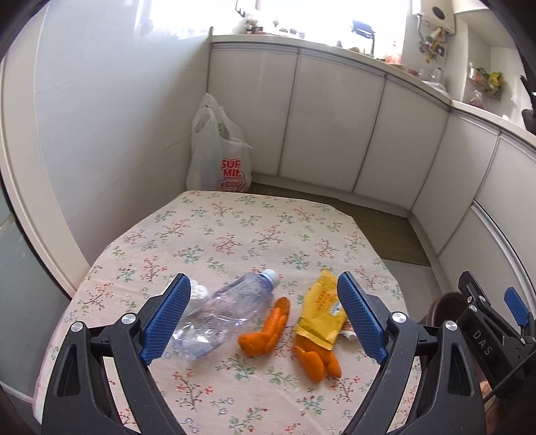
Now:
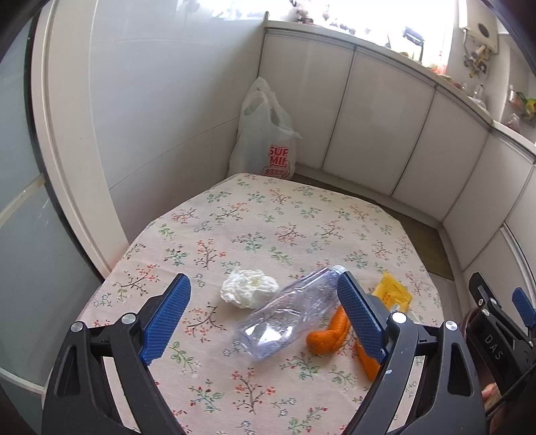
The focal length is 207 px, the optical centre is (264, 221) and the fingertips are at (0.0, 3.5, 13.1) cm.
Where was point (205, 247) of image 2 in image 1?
[150, 263]
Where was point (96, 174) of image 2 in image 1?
[51, 210]
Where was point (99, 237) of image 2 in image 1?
[64, 263]
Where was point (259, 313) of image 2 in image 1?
[186, 318]
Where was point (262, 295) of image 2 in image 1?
[192, 302]
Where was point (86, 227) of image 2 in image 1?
[52, 256]
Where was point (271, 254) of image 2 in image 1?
[208, 264]
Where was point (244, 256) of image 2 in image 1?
[183, 268]
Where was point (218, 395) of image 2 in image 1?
[163, 393]
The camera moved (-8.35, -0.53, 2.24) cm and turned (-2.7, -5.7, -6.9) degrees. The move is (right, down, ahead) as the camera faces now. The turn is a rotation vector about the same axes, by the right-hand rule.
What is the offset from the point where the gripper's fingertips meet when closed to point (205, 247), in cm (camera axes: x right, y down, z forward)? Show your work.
Match in image 1: (150, 263)
Lens distortion: too large to triangulate
Estimated depth ≈ 33.4 cm
Right of the camera ≈ -9.9 cm
Down from the camera ≈ 4.3 cm
From the fingertips = (right, down, depth) − fingertips = (-9.9, 4.3, 33.4) − (0.0, 3.5, 13.1) = (-9.9, 0.8, 20.3) cm
Between the fingers? no
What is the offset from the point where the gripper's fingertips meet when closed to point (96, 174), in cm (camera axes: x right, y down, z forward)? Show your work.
Match in image 1: (51, 210)
Lens distortion: too large to triangulate
Estimated depth ≈ 20.2 cm
Right of the camera ≈ -22.2 cm
Down from the camera ≈ -6.3 cm
From the fingertips = (right, down, depth) − fingertips = (-22.2, -6.3, 20.2) − (0.0, 3.5, 13.1) = (-22.2, -9.8, 7.1) cm
Between the fingers? no
